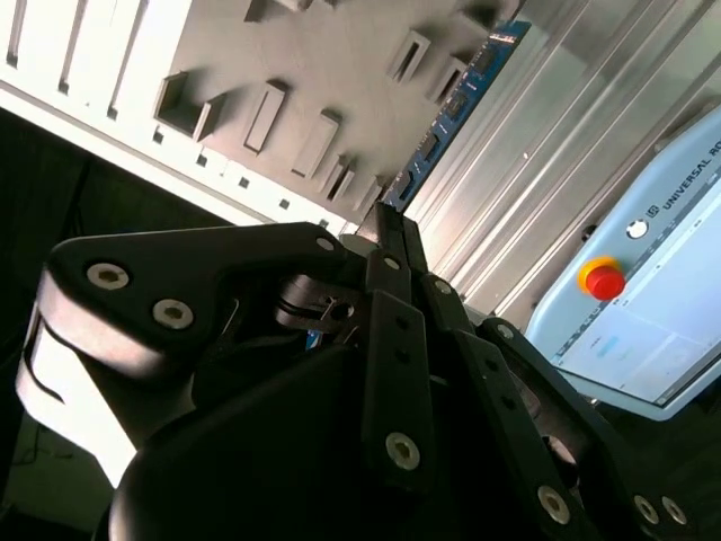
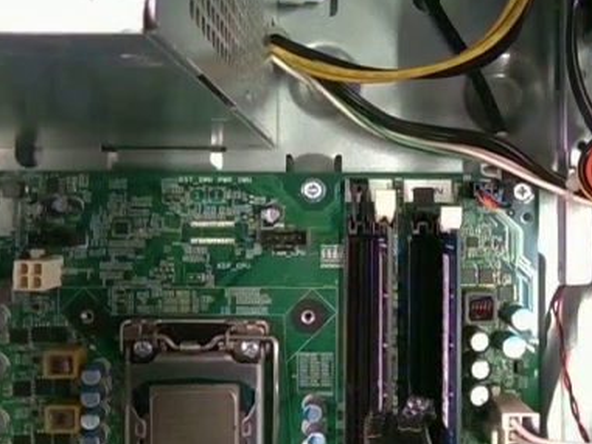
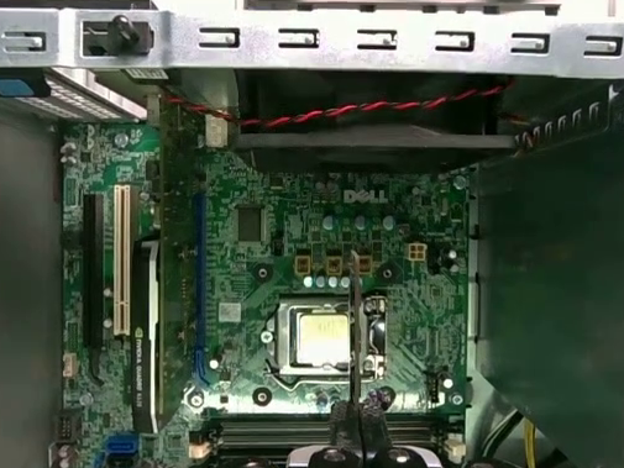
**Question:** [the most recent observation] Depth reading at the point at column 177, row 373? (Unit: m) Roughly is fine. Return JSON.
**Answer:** {"result_m": 0.25}

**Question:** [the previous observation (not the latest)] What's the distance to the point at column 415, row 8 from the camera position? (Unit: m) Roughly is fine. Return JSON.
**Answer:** {"result_m": 0.22}

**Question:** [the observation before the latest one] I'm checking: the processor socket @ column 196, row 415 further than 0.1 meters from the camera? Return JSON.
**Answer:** {"result": true}

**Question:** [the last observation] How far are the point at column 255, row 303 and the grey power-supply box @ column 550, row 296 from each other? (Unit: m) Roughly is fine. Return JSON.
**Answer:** {"result_m": 0.16}

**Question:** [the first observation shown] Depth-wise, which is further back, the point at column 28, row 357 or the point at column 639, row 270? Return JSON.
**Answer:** {"result": "point at column 639, row 270"}

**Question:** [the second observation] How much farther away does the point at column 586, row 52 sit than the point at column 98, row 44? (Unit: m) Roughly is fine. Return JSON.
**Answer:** {"result_m": 0.13}

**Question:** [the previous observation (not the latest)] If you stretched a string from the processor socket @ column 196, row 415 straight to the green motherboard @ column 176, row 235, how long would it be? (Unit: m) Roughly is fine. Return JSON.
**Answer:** {"result_m": 0.06}

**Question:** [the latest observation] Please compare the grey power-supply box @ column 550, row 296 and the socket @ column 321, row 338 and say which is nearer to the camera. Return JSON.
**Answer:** {"result": "grey power-supply box"}

